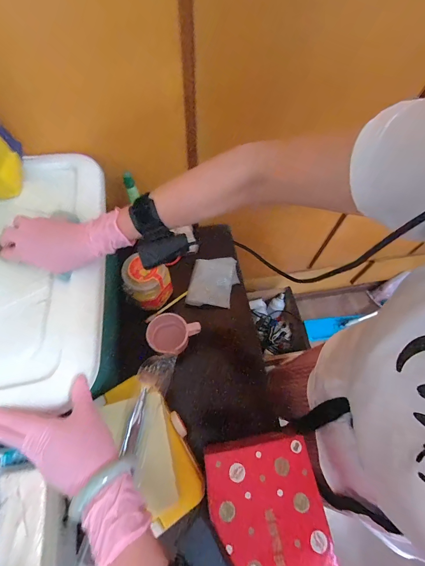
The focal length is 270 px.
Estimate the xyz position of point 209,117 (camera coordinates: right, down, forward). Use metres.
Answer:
(-0.006, -0.322, 0.535)

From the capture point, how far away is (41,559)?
0.375 metres

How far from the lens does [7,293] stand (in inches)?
15.96

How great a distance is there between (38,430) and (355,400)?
1.137 feet

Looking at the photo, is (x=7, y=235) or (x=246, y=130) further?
(x=246, y=130)

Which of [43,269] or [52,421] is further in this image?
[43,269]

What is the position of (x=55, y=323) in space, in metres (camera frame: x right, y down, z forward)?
(-0.224, 0.057, 0.390)

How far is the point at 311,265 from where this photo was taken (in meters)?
1.206

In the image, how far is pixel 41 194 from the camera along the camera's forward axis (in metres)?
0.506

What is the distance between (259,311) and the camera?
1.242m

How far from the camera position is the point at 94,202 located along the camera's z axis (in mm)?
508

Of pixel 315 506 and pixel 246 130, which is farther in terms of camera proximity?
pixel 246 130

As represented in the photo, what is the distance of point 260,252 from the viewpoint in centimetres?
122.9

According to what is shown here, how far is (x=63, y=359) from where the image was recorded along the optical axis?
1.206ft

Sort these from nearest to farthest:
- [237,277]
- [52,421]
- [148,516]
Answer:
[148,516], [52,421], [237,277]

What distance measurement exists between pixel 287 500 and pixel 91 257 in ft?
1.426

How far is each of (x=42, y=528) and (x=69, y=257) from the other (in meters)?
0.387

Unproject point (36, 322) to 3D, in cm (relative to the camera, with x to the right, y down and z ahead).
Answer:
(-25.0, 5.6, 39.0)

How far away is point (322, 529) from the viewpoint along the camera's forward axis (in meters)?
0.354

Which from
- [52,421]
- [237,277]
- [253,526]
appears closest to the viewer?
[52,421]

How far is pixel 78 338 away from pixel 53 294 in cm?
7.9

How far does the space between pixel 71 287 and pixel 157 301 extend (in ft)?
0.867

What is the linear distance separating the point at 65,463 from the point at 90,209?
0.397m
